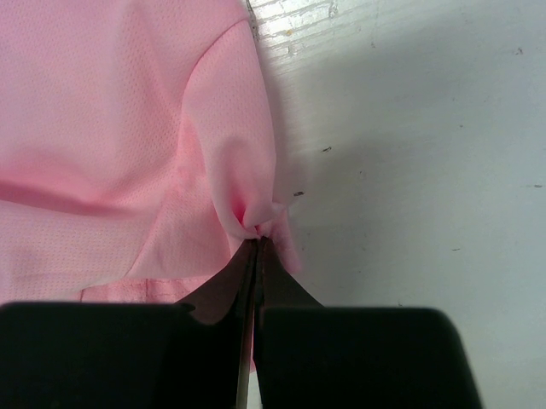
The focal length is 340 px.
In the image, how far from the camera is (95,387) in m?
0.029

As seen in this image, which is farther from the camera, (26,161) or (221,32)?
(26,161)

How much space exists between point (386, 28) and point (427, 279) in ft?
0.355

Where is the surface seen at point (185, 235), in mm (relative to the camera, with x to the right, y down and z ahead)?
(-38, 11, 144)

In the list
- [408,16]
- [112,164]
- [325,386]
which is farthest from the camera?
[112,164]

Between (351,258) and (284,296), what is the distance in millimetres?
77

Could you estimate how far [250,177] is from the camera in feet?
0.440

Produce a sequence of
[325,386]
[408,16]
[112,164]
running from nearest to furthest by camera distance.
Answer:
1. [325,386]
2. [408,16]
3. [112,164]

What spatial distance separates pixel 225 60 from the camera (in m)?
0.118

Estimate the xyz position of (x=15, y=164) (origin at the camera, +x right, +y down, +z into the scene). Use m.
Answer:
(-0.108, -0.019, 0.139)

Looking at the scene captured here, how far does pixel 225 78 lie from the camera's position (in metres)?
0.120

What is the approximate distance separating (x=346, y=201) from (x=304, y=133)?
0.034m

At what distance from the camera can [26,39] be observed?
0.393ft

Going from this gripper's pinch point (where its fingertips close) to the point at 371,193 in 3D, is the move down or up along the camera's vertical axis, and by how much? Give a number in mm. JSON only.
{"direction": "up", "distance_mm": 23}

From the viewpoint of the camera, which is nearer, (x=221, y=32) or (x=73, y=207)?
(x=221, y=32)

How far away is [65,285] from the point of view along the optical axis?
0.155 meters

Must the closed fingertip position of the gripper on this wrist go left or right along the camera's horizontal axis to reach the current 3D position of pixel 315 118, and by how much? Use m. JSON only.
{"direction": "right", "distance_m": 0.023}

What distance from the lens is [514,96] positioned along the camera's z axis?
0.395ft

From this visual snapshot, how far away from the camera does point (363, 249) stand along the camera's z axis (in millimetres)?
151

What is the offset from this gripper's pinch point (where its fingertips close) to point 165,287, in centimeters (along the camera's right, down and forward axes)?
(-4.5, 2.1, 1.0)

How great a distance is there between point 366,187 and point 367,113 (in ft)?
0.099

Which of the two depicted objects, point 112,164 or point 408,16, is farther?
point 112,164

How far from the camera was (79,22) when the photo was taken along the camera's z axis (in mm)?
116

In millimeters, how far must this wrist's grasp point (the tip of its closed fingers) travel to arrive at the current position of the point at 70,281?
90

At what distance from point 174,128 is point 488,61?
0.386ft

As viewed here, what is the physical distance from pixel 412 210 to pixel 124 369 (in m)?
0.134

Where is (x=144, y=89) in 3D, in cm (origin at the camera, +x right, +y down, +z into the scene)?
(-4.8, -4.5, 12.3)
